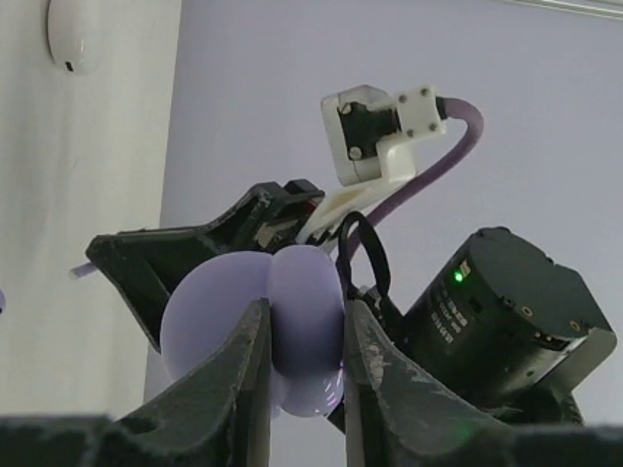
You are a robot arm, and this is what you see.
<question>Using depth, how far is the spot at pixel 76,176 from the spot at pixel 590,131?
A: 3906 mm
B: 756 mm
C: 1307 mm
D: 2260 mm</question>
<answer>B</answer>
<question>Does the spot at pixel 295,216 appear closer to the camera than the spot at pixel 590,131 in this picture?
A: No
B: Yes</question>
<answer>B</answer>
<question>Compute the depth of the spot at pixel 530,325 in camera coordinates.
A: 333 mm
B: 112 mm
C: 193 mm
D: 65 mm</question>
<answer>C</answer>
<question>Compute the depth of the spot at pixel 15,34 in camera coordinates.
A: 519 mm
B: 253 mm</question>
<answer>B</answer>
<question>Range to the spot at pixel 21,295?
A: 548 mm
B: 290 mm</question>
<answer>B</answer>
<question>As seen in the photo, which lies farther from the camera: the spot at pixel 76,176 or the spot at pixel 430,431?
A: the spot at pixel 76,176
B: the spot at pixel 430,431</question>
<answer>A</answer>
